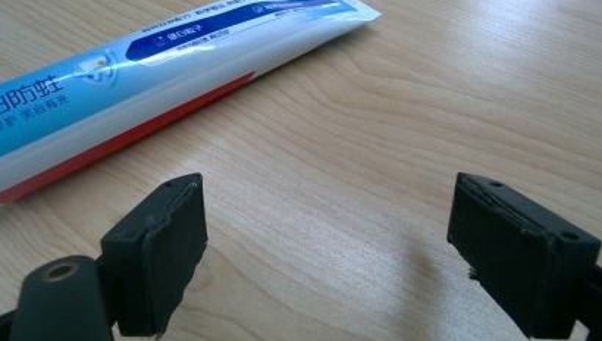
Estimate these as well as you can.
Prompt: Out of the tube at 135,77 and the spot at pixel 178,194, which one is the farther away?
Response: The tube at 135,77

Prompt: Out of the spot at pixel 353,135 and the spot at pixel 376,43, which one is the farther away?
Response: The spot at pixel 376,43

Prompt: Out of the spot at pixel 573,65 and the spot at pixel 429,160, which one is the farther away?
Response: The spot at pixel 573,65

